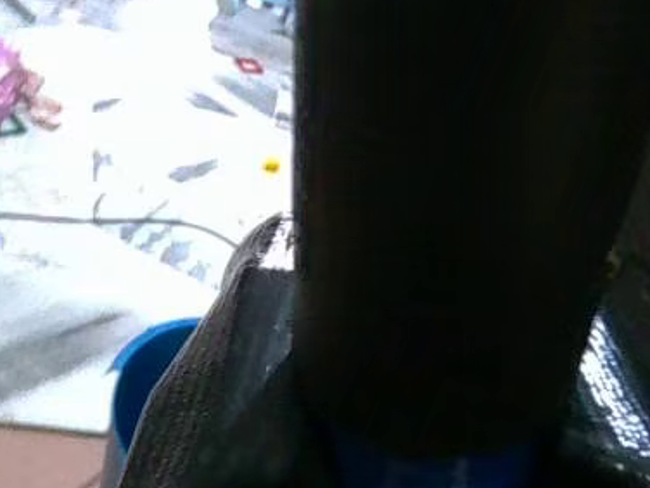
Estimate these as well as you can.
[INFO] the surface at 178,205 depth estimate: 140 cm.
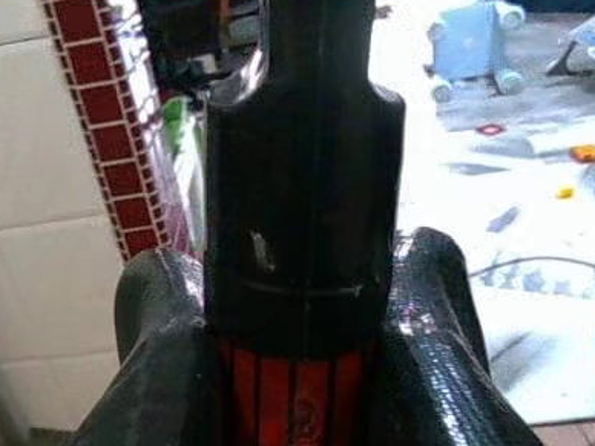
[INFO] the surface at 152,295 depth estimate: 9 cm.
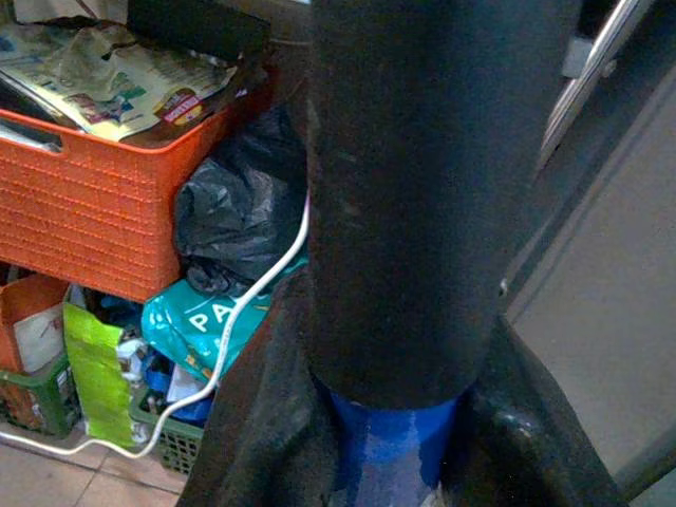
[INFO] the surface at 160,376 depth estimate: 64 cm.
